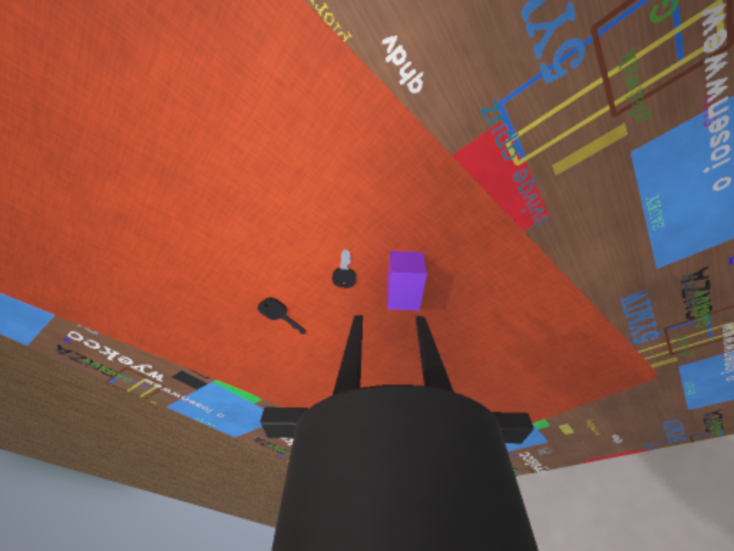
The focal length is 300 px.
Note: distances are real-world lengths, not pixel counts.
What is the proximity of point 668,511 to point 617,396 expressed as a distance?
22.2cm

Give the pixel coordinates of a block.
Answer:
[406,280]

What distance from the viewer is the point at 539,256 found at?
24.9 centimetres

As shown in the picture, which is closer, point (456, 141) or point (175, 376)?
point (456, 141)

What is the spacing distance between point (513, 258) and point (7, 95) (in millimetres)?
367

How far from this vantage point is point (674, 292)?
0.888 ft

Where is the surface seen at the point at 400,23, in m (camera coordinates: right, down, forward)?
(0.018, -0.135, 0.159)

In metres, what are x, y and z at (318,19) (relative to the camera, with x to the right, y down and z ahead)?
(-0.026, -0.136, 0.158)

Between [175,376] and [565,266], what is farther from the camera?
[175,376]

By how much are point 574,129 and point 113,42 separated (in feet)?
0.909

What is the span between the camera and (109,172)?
215 mm

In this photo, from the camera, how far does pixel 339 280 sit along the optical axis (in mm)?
268

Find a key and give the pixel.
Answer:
(344,271)

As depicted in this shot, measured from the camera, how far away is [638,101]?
17.9 cm

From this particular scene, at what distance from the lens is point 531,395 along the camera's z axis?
38.4 centimetres

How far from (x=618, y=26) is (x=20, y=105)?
35.4 cm

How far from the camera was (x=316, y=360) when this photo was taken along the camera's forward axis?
0.350 meters

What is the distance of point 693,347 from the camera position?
0.318 meters

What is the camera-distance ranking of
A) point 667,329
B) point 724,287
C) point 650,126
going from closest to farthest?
point 650,126 < point 724,287 < point 667,329
